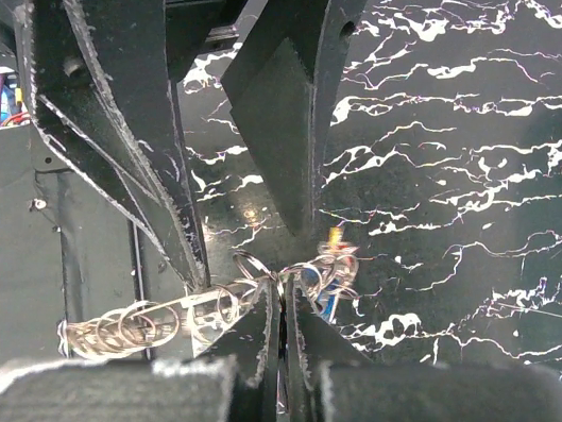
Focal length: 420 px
<question>Need depth of point (220, 162) from the camera.</question>
<answer>40.2 centimeters.</answer>
<question>Which of point (179, 162) and point (548, 361) is at the greater distance from the camera?</question>
<answer>Point (548, 361).</answer>
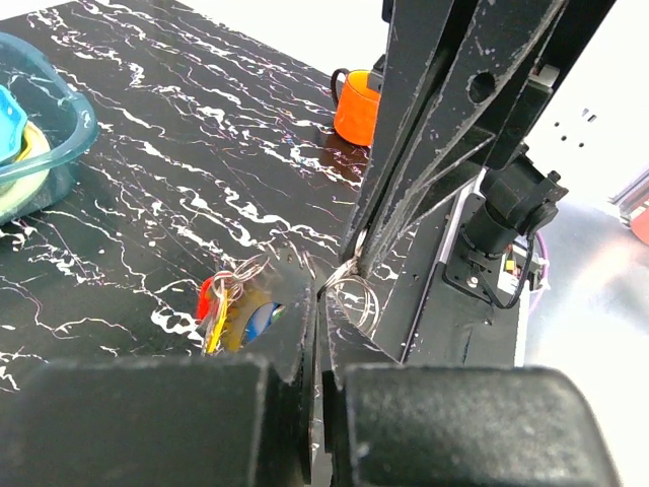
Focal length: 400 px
<question>Need depth of point (103, 21) from the camera.</question>
<answer>66.6 centimeters.</answer>
<question>Which of point (75, 279) and point (172, 52) is at the greater distance from the camera?</question>
<answer>Point (172, 52).</answer>
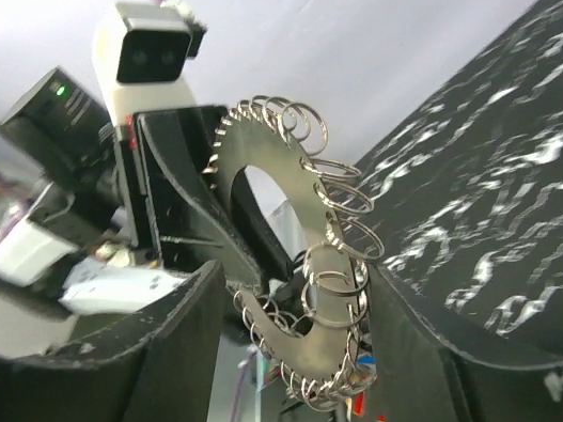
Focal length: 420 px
<question>Need depth of point (163, 235) from the camera.</question>
<answer>25.8 centimeters.</answer>
<question>Which of point (429, 404) and point (155, 113) is at the greater distance from the camera?</question>
<answer>Point (155, 113).</answer>
